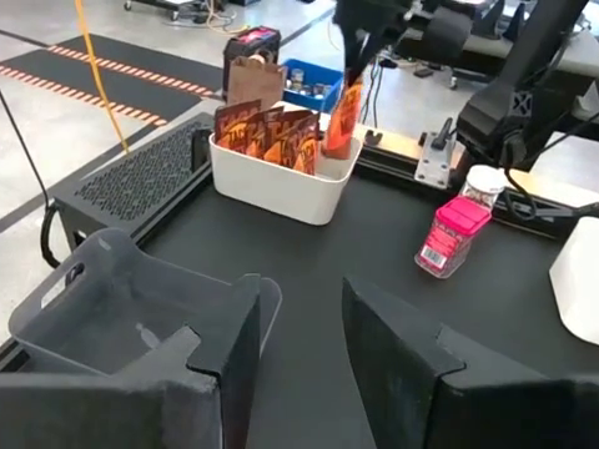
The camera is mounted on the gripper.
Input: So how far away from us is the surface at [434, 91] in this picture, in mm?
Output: 3520 mm
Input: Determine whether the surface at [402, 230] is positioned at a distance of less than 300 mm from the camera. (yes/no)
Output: No
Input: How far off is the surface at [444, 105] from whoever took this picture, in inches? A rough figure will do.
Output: 130 in
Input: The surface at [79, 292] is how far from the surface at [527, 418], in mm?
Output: 402 mm
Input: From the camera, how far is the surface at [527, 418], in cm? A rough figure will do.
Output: 4 cm
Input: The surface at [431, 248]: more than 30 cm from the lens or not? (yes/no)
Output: Yes
